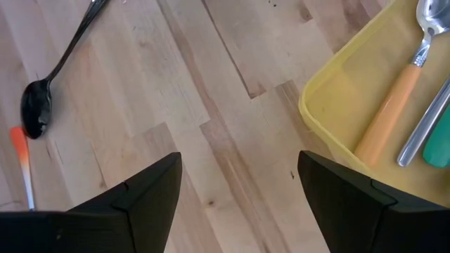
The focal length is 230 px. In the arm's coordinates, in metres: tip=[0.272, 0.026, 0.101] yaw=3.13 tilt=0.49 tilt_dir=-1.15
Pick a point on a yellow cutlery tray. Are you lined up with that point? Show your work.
Yellow cutlery tray: pixel (330, 105)
Spot straight below the gripper: (261, 154)
Gap right in the image ≈ 0.063 m
Gap up in the image ≈ 0.046 m
Image right, in the arm's axes = (cos(yaw), sin(yaw)) = (cos(3.13), sin(3.13)) = (-1.000, 0.012)
Image up, in the arm's axes = (-sin(yaw), cos(yaw)) = (-0.012, -1.000)
Move = gap right × image right + gap up × image up = 0.063 × (-1.000, 0.012) + 0.046 × (-0.012, -1.000) = (-0.064, -0.045) m
Goal = tip + move = (0.272, 0.026) + (-0.064, -0.045) = (0.208, -0.019) m
Distance to move = √((-0.064)² + (-0.045)²) = 0.078 m
Lined up (within 0.02 m)? 0.078 ≥ 0.02, so no
